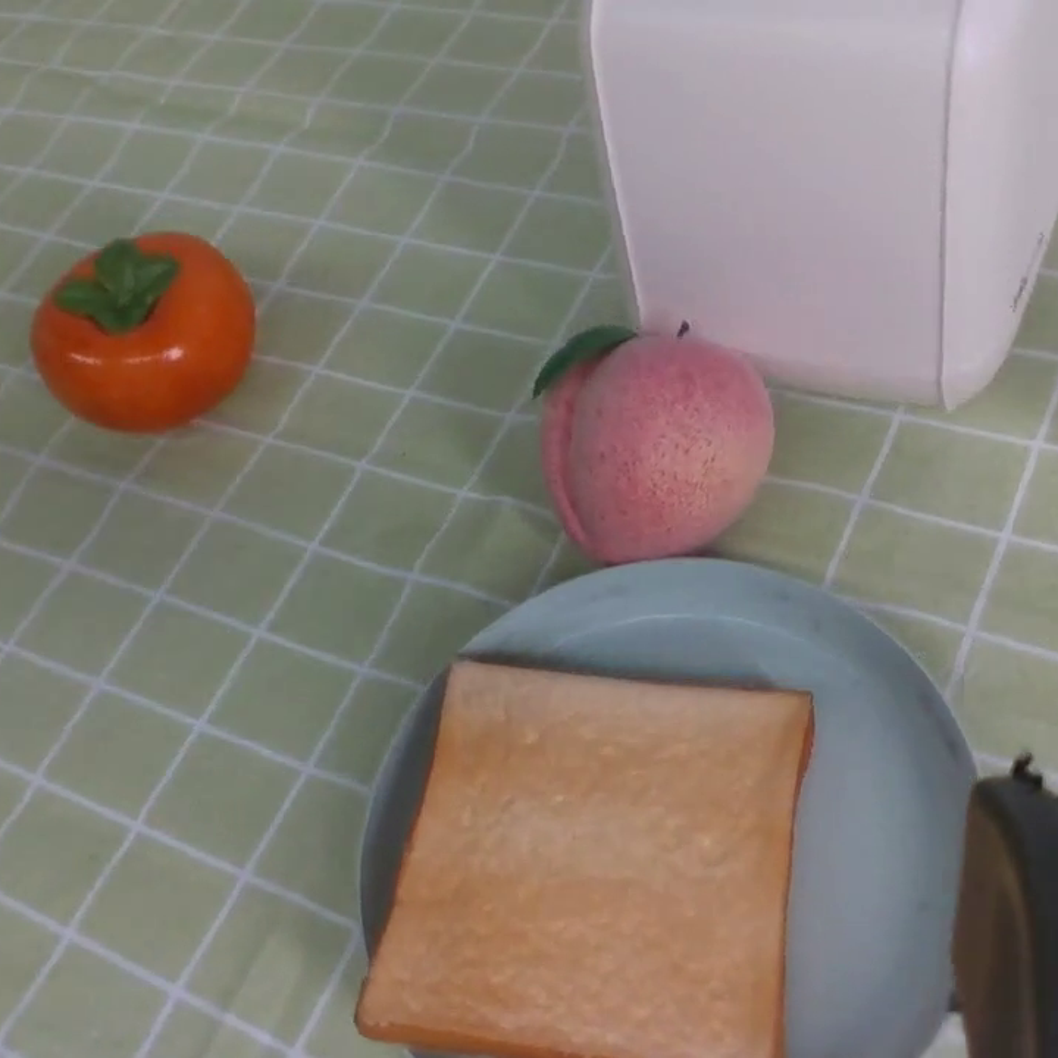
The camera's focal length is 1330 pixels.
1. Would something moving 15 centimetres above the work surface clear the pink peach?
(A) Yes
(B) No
A
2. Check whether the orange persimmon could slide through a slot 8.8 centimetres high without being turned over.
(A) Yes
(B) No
A
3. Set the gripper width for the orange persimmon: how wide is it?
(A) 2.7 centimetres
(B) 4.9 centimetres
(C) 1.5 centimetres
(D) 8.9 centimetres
D
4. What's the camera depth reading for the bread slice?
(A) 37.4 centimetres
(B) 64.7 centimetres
A
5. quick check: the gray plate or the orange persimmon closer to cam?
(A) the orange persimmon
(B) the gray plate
B
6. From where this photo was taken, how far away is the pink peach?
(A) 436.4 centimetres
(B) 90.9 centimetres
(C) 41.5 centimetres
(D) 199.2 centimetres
C
